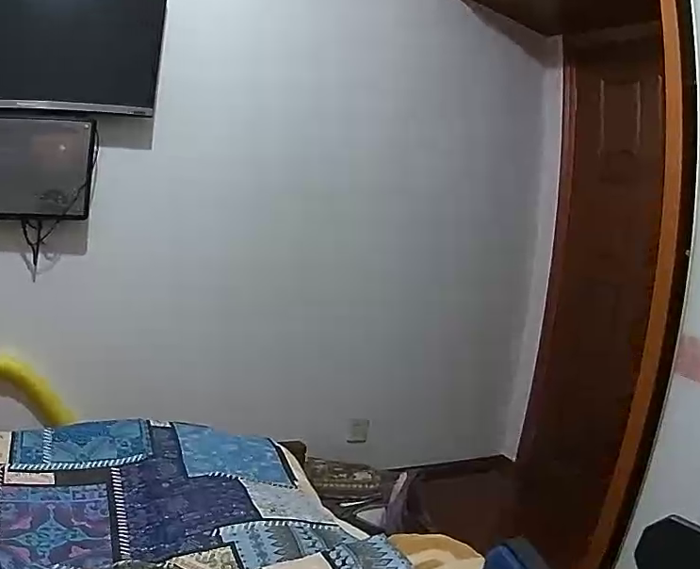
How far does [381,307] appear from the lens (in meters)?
2.134

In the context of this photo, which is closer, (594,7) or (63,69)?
(63,69)

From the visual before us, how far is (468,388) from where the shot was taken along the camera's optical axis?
2437 mm

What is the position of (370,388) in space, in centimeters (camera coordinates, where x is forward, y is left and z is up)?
(215.4, -8.1, -38.6)

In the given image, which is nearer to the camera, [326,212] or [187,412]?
[187,412]

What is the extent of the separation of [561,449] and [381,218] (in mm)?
1230

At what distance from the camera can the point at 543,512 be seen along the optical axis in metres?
2.241

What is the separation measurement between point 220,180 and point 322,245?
41.8 centimetres

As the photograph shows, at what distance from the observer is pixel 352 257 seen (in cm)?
204.6

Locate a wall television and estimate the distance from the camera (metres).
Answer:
[37, 40], 1.362 metres

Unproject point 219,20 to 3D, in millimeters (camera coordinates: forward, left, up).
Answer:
(1704, 380, 867)

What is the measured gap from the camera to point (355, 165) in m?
2.010

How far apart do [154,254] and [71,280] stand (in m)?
0.263

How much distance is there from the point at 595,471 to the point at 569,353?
49.8 cm

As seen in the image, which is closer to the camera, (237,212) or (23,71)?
(23,71)

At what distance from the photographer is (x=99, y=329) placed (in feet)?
5.272

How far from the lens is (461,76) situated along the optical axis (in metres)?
2.232

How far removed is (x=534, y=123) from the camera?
8.138ft
